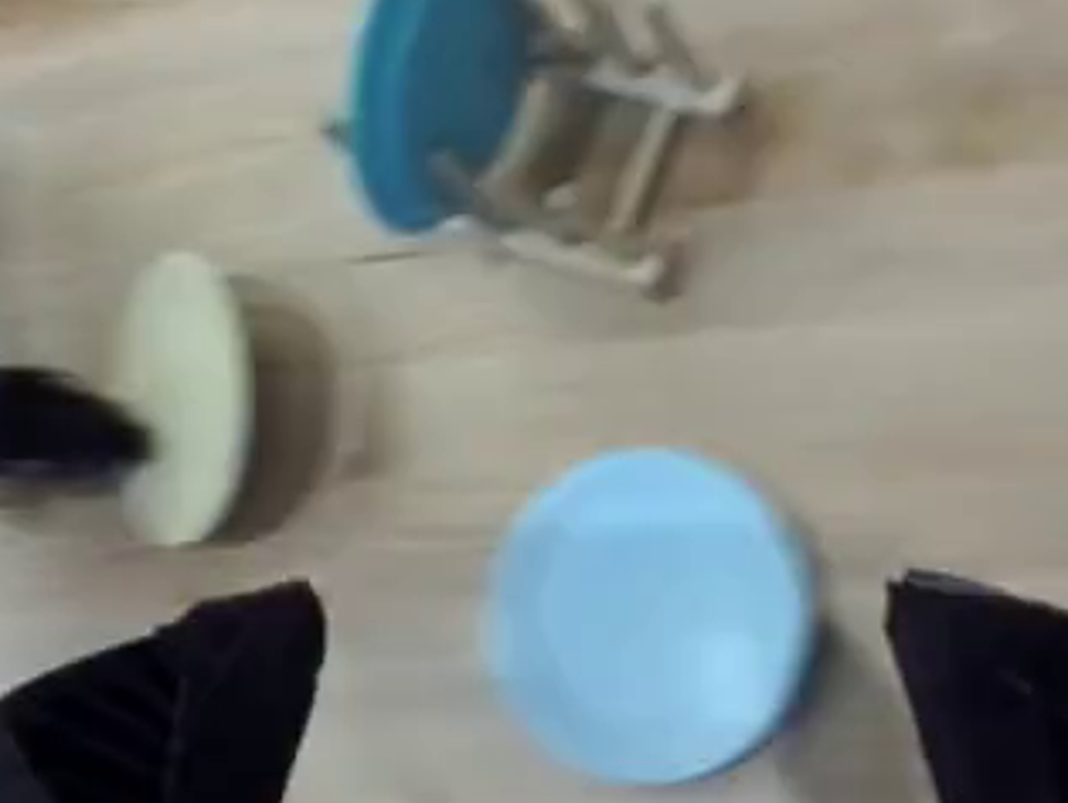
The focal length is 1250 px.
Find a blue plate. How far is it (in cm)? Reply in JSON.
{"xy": [654, 583], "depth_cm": 42.5}
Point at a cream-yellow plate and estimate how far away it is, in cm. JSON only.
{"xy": [185, 375], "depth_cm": 49.6}
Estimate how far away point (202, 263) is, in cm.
47.8
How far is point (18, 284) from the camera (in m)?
0.567
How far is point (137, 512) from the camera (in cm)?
51.5
